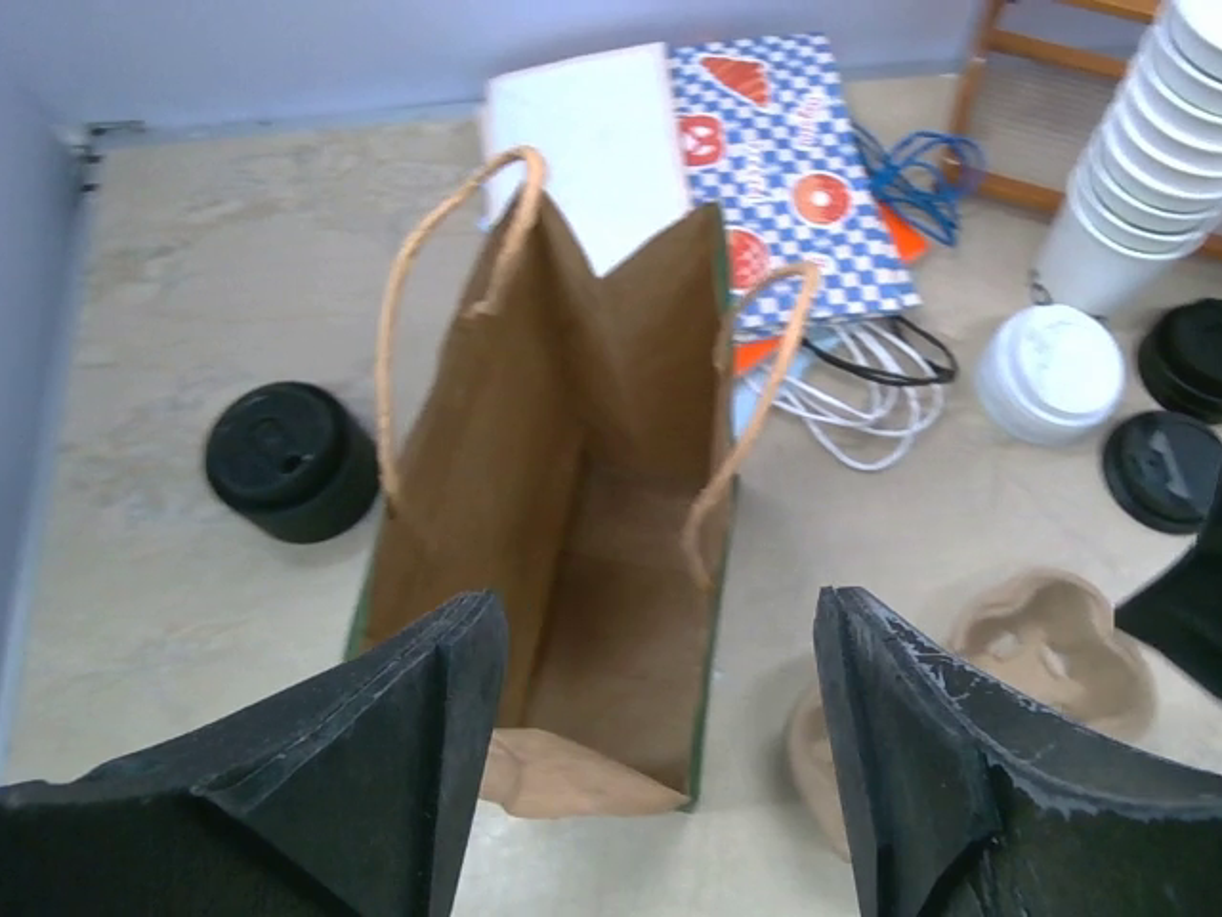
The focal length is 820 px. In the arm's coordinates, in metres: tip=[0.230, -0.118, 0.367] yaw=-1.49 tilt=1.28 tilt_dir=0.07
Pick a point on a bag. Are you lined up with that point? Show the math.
Bag: at (556, 486)
Going straight down, the gripper lands at: (671, 776)
Error right in the image ≈ -0.066 m
Error up in the image ≈ 0.144 m
Image right, in the arm's axes = (cos(yaw), sin(yaw)) = (cos(-1.49), sin(-1.49)) = (0.081, -0.997)
Image up, in the arm's axes = (-sin(yaw), cos(yaw)) = (0.997, 0.081)
Move = error right × image right + error up × image up = -0.066 × (0.081, -0.997) + 0.144 × (0.997, 0.081) = (0.138, 0.077) m
Goal = tip + move = (0.230, -0.118) + (0.138, 0.077) = (0.368, -0.041) m
Distance to move = √(0.138² + 0.077²) = 0.158 m
Lined up (within 0.02 m)? 0.158 ≥ 0.02, so no
